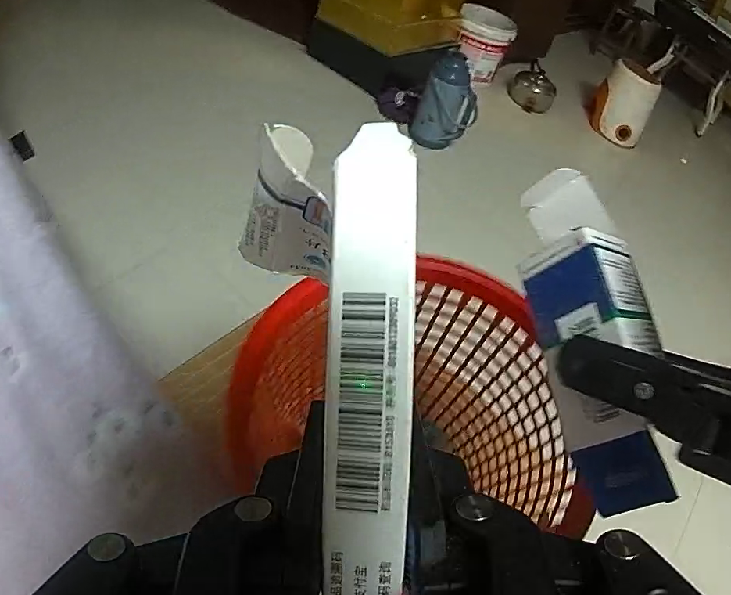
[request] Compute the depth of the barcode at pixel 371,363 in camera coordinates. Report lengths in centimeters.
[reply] 7.5 centimetres
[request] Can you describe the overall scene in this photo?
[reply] A black gripper holds small cardboard boxes over a red plastic basket on a pale tiled floor. A patterned pale cloth hangs along the left side. In the background are a blue flask, a metal kettle and some white containers.
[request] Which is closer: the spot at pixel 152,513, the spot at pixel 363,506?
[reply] the spot at pixel 363,506
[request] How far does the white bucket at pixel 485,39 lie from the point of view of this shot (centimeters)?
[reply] 190.7 centimetres
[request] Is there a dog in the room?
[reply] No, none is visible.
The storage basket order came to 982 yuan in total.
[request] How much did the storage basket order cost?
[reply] The order cost 982 yuan.
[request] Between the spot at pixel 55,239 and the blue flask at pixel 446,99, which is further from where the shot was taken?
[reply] the blue flask at pixel 446,99
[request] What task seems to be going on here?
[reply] Putting empty boxes into a basket.
